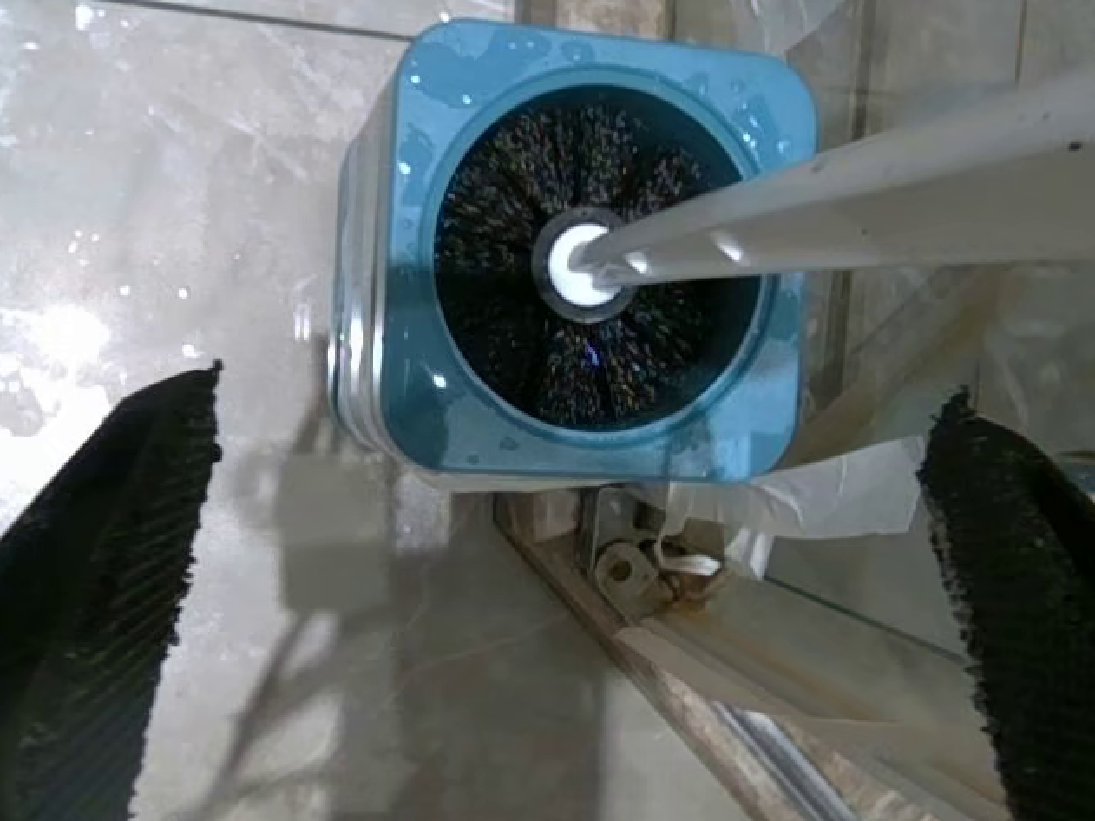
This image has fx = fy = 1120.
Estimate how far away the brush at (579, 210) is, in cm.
26.0
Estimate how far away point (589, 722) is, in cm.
46.1
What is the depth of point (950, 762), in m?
0.234
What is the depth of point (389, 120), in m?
0.253
